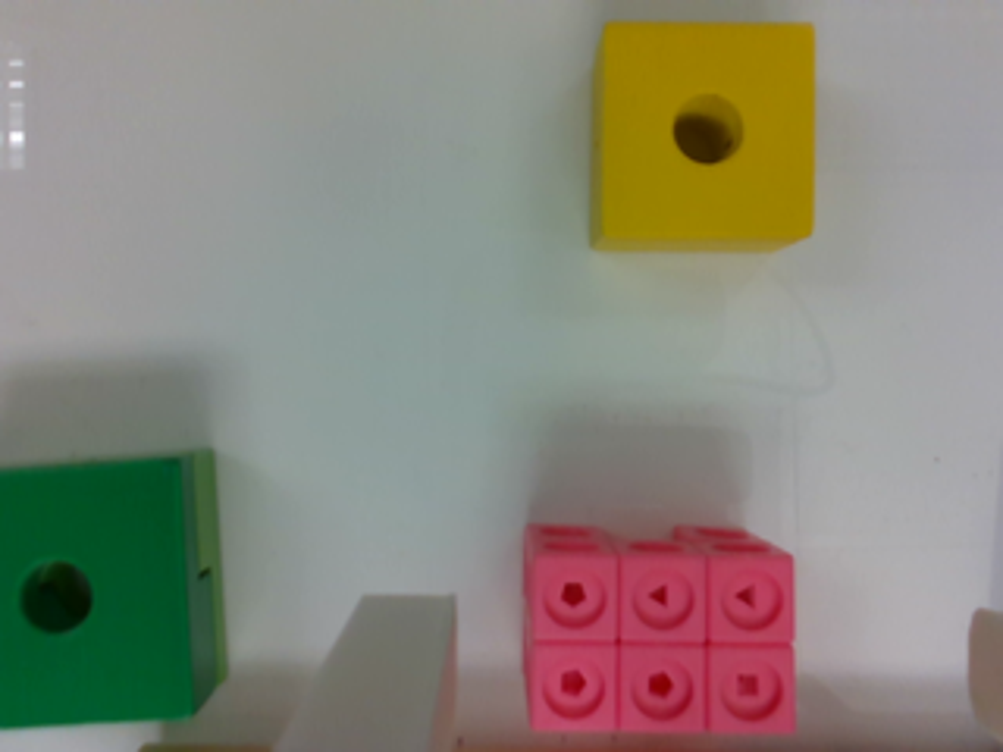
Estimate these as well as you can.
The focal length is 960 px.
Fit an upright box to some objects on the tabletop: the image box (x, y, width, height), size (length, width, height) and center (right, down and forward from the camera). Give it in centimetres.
pink block: [523, 526, 94, 116]; [2.1, 2.0, 3.7]; [1.6, 4.8, 23.3] cm
yellow cube: [592, 22, 223, 229]; [5.1, 5.0, 2.8]; [4.7, -5.6, 23.8] cm

